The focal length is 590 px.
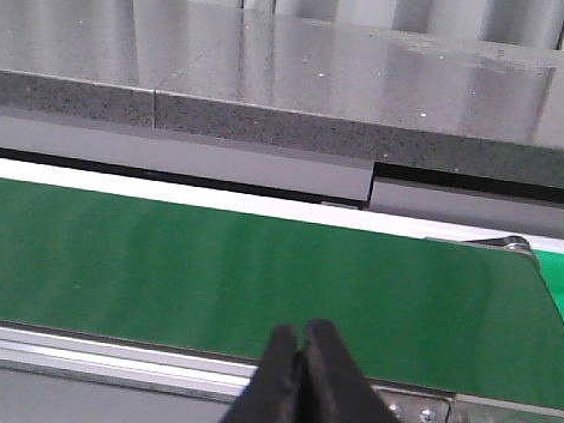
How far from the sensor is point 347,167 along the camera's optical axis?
0.597 metres

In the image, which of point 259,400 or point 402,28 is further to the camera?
point 402,28

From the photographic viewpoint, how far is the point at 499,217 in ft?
1.964

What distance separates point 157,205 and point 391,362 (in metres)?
0.205

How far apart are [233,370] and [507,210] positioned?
0.405 metres

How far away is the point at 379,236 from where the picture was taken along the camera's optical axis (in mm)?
405

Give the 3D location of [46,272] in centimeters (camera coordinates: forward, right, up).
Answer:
(33.4, -13.1, -3.4)

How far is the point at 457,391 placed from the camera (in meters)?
0.277

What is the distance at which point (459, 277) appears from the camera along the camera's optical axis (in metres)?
0.369

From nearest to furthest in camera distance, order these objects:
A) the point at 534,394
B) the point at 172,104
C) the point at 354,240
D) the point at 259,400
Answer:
the point at 259,400
the point at 534,394
the point at 354,240
the point at 172,104

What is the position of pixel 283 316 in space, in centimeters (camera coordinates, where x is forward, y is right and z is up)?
(31.7, 0.1, -5.7)

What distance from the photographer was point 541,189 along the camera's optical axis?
0.580 meters

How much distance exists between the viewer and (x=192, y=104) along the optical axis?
575mm

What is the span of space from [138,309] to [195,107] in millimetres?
306

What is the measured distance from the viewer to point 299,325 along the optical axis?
302mm

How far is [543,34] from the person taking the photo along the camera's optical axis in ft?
3.567

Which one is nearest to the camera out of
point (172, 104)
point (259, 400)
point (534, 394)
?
point (259, 400)

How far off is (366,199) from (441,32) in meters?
0.650

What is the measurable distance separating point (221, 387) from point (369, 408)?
0.220m

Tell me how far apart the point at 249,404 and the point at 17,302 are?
260 millimetres

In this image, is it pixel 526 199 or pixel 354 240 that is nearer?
pixel 354 240

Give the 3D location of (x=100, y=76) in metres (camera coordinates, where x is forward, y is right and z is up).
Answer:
(0.600, -0.182, 0.136)

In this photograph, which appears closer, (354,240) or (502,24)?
(354,240)
